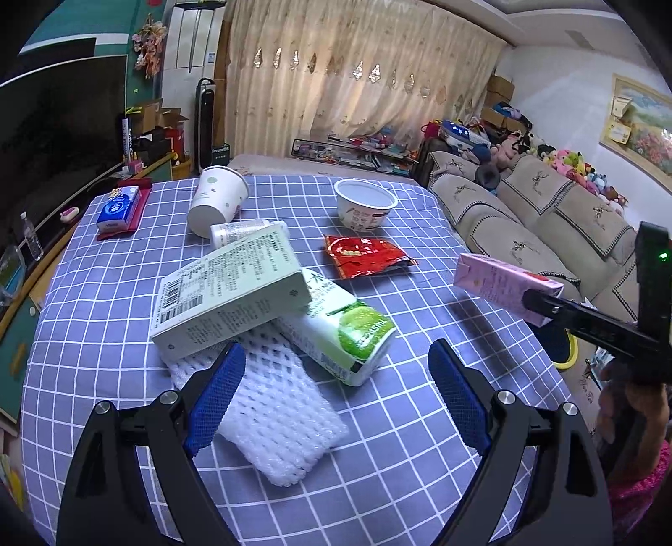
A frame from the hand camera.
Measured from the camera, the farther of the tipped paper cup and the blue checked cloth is the tipped paper cup.
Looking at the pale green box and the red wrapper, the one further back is the red wrapper.
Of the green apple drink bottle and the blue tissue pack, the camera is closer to the green apple drink bottle.
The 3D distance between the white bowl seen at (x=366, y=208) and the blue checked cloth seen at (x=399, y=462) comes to 287 millimetres.
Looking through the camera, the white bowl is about 327 millimetres away.
